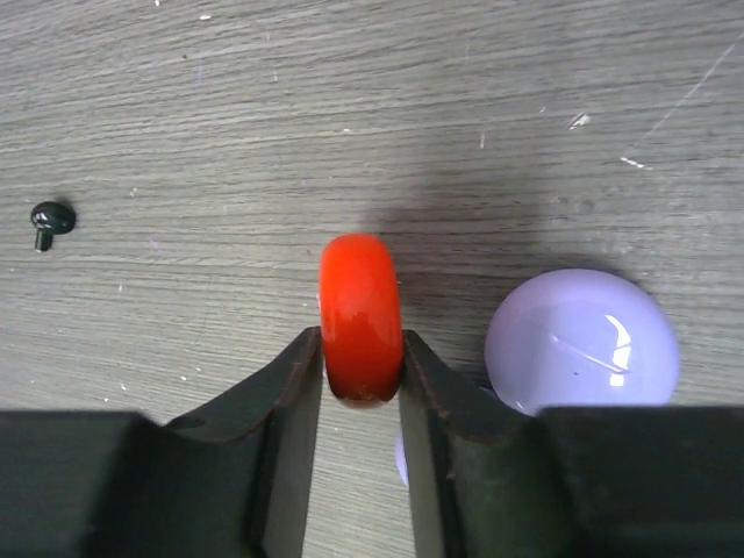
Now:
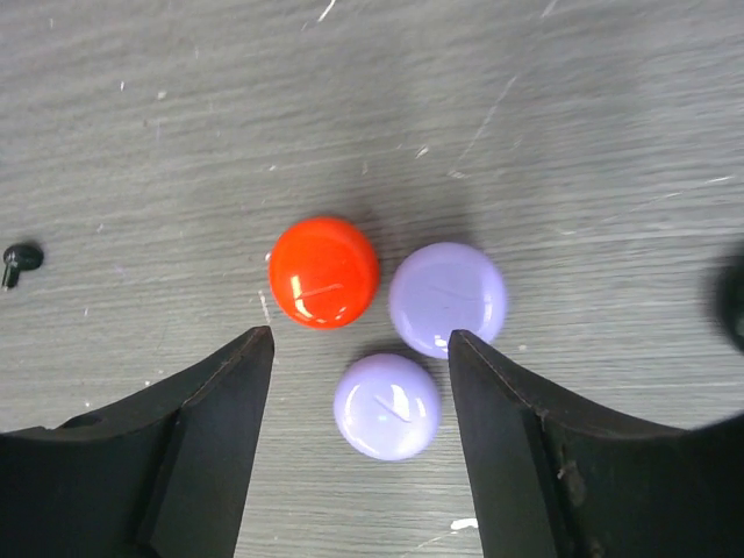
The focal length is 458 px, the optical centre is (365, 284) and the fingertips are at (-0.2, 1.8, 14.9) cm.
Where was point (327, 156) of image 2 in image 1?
[426, 118]
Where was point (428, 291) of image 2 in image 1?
[552, 341]
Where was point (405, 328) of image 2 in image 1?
[509, 387]
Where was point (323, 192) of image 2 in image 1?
[415, 171]
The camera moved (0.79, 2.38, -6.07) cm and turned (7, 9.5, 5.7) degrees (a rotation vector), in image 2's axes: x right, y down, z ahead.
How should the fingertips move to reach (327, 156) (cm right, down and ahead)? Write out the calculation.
Match in image 1: (426, 118)
Lens distortion: small
With the camera's turn undone = (426, 118) rotated by (-7, -9.5, -5.7) degrees = (336, 178)
Shift in y = 178 - 156 = 22 px
Pixels from centre = 178 - 284 = -106 px
Depth = (focal length × move down - pixels from centre × move ahead) / shift = (458 × 2.38 - (-106) × (-6.07)) / 22 = (1090.04 - 643.42) / 22 = 446.62 / 22 = 20.3 cm
Right of the camera = (x - centre x) × depth / focal length = (327 - 365) × 20.3 / 458 = -1.7 cm
Down from the camera = (y - centre y) × depth / focal length = (156 - 284) × 20.3 / 458 = -5.7 cm
From the fingertips = (right, down, depth) - fingertips = (-1.7, -5.7, 20.3) - (-0.2, 1.8, 14.9) = (-1.5, -7.5, 5.4) cm
Between the fingers? no
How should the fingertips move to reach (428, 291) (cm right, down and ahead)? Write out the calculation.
Match in image 1: (552, 341)
Lens distortion: small
With the camera's turn undone = (552, 341) rotated by (-7, -9.5, -5.7) degrees = (478, 380)
Shift in y = 380 - 291 = 89 px
Pixels from centre = 380 - 284 = 96 px
Depth = (focal length × move down - pixels from centre × move ahead) / shift = (458 × 2.38 - 96 × (-6.07)) / 89 = (1090.04 - (-582.72)) / 89 = 1672.76 / 89 = 18.8 cm
Right of the camera = (x - centre x) × depth / focal length = (428 - 365) × 18.8 / 458 = 2.6 cm
Down from the camera = (y - centre y) × depth / focal length = (291 - 284) × 18.8 / 458 = 0.3 cm
From the fingertips = (right, down, depth) - fingertips = (2.6, 0.3, 18.8) - (-0.2, 1.8, 14.9) = (2.8, -1.5, 3.9) cm
Between the fingers? no
